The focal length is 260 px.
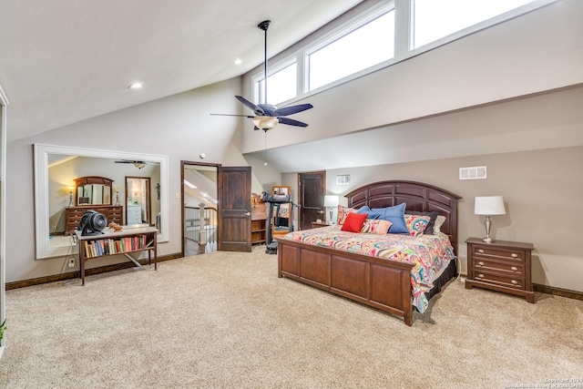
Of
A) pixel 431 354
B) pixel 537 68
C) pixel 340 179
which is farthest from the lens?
pixel 340 179

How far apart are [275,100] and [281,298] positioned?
13.7ft

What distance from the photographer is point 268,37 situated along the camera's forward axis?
12.9 feet

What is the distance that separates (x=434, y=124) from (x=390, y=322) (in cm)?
293

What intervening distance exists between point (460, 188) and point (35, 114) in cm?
579

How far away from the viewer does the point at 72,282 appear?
4023 millimetres

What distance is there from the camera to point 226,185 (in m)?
6.14

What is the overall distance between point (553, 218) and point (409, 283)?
8.14ft

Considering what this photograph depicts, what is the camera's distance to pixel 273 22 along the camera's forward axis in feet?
10.3

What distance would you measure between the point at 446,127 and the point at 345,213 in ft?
7.19

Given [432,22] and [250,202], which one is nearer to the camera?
[432,22]

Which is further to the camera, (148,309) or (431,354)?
(148,309)

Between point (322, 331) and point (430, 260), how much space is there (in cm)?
165

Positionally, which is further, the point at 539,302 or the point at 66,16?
the point at 539,302

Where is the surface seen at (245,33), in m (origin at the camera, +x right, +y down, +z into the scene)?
(-0.54, -1.90, 3.08)

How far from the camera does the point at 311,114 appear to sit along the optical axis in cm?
479

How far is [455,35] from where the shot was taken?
3139 mm

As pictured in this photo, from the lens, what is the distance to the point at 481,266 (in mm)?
3584

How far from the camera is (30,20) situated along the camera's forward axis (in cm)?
123

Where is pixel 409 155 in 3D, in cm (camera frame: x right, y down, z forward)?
(212, -70, 470)

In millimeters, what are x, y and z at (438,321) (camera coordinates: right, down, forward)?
(1562, 1344, 2773)

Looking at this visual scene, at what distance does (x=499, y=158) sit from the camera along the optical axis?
12.8ft

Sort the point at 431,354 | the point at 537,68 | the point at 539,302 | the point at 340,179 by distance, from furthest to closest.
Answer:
the point at 340,179 → the point at 539,302 → the point at 537,68 → the point at 431,354
